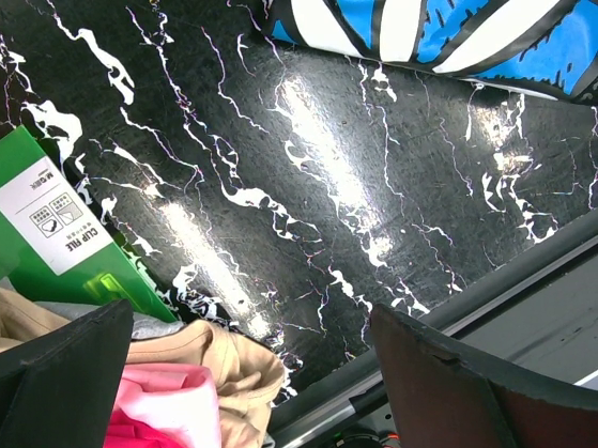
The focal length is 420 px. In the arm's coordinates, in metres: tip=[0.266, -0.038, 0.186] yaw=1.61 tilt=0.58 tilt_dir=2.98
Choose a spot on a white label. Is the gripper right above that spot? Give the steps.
White label: pixel (37, 202)
Going straight down, the gripper lands at: (225, 218)
Error right in the image ≈ -0.128 m
Error up in the image ≈ 0.016 m
Image right, in the arm's axes = (cos(yaw), sin(yaw)) = (cos(1.61), sin(1.61)) = (-0.039, 0.999)
Image up, in the arm's axes = (-sin(yaw), cos(yaw)) = (-0.999, -0.039)
Move = error right × image right + error up × image up = -0.128 × (-0.039, 0.999) + 0.016 × (-0.999, -0.039) = (-0.011, -0.128) m
Target = tip + move = (0.266, -0.038) + (-0.011, -0.128) = (0.255, -0.166) m
Length of the move = √((-0.011)² + (-0.128)²) = 0.128 m
Lined up (within 0.02 m)? 0.128 ≥ 0.02, so no
